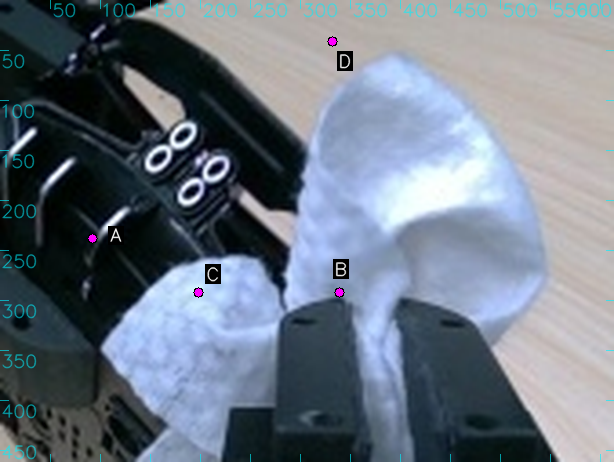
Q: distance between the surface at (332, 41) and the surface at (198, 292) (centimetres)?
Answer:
39.8 cm
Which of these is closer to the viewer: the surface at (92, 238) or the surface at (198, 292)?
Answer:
the surface at (198, 292)
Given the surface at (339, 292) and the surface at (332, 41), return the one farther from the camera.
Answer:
the surface at (332, 41)
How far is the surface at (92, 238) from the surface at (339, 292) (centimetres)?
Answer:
4.4 cm
